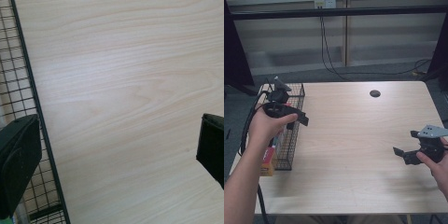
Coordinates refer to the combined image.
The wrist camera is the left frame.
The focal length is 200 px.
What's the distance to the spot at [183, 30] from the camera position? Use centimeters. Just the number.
32.1
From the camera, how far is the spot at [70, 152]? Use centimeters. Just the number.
24.7
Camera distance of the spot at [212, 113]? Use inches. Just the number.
12.7
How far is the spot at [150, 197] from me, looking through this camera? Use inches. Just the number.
10.9
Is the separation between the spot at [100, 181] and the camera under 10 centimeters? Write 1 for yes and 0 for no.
0
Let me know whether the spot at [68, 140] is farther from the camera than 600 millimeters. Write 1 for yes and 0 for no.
0
